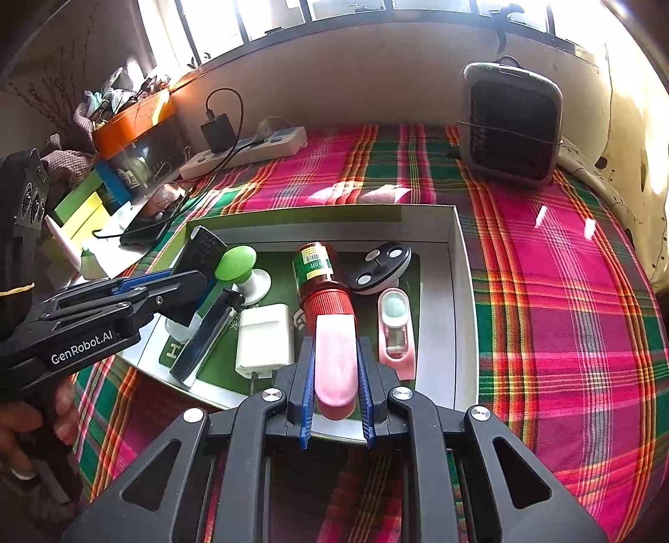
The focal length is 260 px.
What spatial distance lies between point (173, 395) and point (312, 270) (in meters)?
0.137

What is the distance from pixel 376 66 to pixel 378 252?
0.369 meters

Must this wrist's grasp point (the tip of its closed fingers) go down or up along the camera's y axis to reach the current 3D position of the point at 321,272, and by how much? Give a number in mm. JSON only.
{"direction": "up", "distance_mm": 41}

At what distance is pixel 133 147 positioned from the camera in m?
0.382

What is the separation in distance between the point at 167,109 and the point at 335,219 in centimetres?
58.5

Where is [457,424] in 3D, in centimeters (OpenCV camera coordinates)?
(4.0, 4.6, 6.5)

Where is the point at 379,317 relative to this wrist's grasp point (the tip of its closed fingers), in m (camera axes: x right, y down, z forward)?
(0.024, -0.016, 0.006)

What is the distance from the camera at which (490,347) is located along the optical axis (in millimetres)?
130

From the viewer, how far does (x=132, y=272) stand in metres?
0.262

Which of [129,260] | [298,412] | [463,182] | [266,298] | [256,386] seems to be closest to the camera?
[298,412]

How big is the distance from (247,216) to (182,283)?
8.8 cm

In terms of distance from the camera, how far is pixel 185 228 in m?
0.223

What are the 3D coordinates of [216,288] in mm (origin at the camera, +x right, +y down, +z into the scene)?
(-98, 7, 202)

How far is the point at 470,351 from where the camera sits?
0.106m

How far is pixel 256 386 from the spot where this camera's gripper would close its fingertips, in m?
0.056

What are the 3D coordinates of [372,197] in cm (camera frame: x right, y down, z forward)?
(3.8, -7.9, 23.7)

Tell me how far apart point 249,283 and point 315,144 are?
0.965ft

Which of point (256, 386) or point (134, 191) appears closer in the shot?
point (256, 386)

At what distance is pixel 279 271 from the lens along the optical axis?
0.199m

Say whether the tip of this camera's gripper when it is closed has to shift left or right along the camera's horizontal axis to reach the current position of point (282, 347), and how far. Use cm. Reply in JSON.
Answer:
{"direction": "left", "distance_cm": 2.8}

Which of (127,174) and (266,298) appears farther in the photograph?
(127,174)

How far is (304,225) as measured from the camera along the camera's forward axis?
19.9 centimetres

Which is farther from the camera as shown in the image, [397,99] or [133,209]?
[397,99]

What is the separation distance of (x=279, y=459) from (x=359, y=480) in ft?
0.147

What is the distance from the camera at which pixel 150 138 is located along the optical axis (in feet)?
1.367

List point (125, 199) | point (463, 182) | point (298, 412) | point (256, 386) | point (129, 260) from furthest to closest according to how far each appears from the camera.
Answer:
point (125, 199) > point (129, 260) > point (463, 182) > point (256, 386) > point (298, 412)

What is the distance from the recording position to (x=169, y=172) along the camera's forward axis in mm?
508
